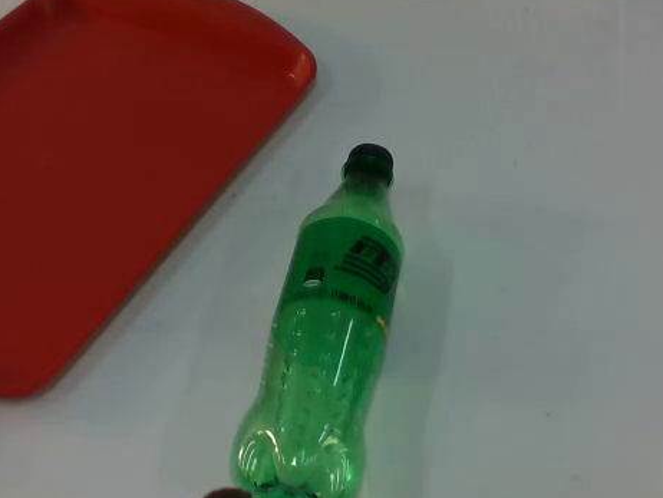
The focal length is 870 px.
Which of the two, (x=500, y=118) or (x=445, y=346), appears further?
(x=500, y=118)

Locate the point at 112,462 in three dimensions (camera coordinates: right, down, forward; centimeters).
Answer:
(-11.2, 11.0, 44.0)

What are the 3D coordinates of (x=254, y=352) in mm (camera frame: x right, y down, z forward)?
(-43, 58, 488)

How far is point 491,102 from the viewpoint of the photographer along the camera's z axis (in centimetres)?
64.1

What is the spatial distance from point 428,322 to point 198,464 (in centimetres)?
15.4

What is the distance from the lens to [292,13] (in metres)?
0.727

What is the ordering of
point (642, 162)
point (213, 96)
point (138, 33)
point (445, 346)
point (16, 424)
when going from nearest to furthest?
1. point (16, 424)
2. point (445, 346)
3. point (642, 162)
4. point (213, 96)
5. point (138, 33)

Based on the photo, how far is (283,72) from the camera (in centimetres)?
65.4

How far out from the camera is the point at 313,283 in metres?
0.445

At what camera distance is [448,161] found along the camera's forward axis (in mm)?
597

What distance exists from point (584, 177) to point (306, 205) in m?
0.182

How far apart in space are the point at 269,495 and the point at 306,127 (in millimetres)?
306

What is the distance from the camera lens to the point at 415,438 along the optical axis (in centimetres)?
44.9

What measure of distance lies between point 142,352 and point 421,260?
176 mm

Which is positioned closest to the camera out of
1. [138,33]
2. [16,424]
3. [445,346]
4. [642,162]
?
[16,424]

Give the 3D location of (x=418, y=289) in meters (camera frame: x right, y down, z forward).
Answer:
(0.051, 0.024, 0.519)

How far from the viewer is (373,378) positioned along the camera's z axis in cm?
44.3

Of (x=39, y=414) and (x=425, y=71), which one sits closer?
(x=39, y=414)

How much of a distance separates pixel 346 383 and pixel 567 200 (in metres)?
0.228

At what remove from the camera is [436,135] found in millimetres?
617

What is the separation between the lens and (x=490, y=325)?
0.500 meters

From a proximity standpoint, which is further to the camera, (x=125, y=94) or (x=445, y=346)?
(x=125, y=94)

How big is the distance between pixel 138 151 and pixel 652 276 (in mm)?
341
